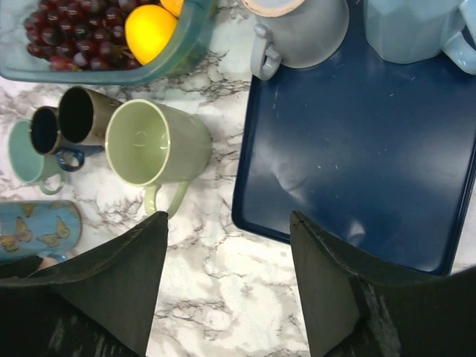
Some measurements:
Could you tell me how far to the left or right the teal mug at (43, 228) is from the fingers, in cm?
Maybe 26.9 cm left.
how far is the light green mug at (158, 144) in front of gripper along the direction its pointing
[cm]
About 18.4 cm.
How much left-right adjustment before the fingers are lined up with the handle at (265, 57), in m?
Around 0.032 m right.
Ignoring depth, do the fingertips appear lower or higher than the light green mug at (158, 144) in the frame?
The fingertips are lower in the frame.
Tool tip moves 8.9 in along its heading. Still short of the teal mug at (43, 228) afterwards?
No
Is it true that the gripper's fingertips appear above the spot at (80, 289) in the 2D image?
Yes.
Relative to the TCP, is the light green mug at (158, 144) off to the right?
No
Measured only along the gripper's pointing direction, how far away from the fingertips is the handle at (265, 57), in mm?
192 mm in the pointing direction.
